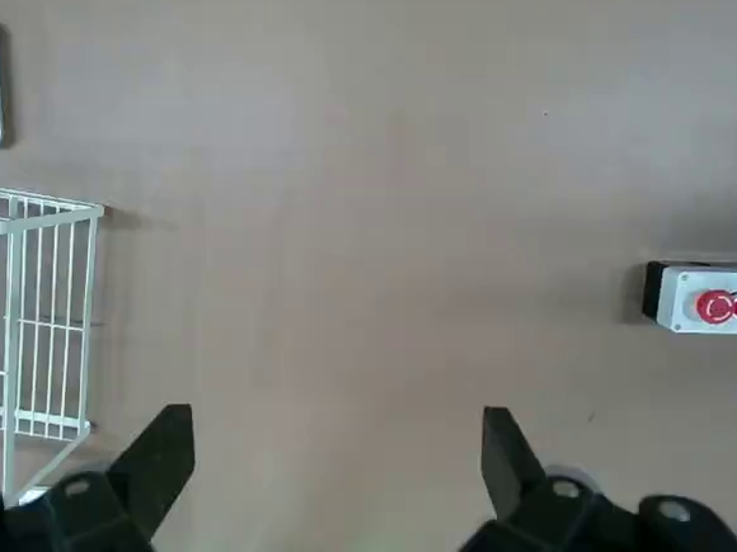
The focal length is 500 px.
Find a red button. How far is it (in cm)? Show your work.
Pixel: (716, 303)
Endpoints: (696, 307), (733, 307)
Size in the image = 733 − 696 = 37 px
True size ≈ 3.8 cm
Depth = focal length × true size ÷ size in the image = 500 × 3.8 ÷ 37 = 51.4 cm
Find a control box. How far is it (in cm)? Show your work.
Pixel: (690, 297)
Endpoints: (706, 333), (708, 265)
Size in the image = √((708 − 706)² + (333 − 265)²) = 68 px
True size ≈ 7.7 cm
Depth = focal length × true size ÷ size in the image = 500 × 7.7 ÷ 68 = 56.6 cm
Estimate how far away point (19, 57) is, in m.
0.576
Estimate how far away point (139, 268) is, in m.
0.618
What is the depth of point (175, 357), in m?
0.638
